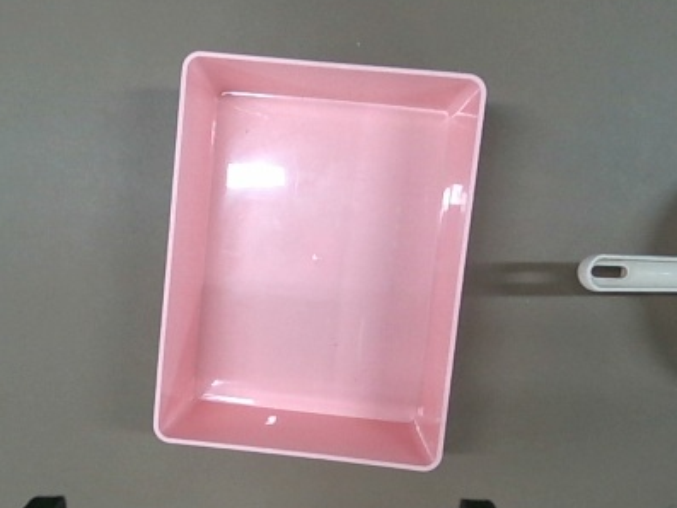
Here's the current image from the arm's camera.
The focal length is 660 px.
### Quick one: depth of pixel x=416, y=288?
63.9cm.

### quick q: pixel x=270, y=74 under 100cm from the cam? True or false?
True.

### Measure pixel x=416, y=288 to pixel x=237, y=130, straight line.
22.8cm.

